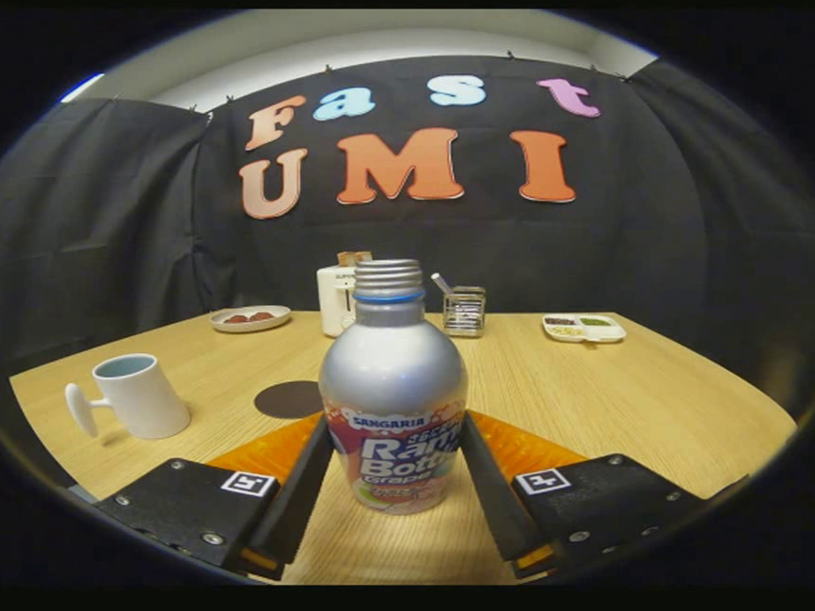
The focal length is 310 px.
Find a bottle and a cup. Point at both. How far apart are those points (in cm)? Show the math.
Bottle: pixel (393, 392), depth ~ 10.6 cm
Cup: pixel (139, 396), depth ~ 19.1 cm
Offset across the image ~ 22.1 cm
Depth offset = 19.1 - 10.6 = 8.5 cm
Straight-line distance = sqrt(offset across the image**2 + depth offset**2) = sqrt(22.1**2 + 8.5**2) = 23.7 cm
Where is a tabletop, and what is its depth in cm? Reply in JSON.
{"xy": [624, 401], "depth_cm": 24.5}
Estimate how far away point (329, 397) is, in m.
0.118
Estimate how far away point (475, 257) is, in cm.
83.3
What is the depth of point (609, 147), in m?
0.654
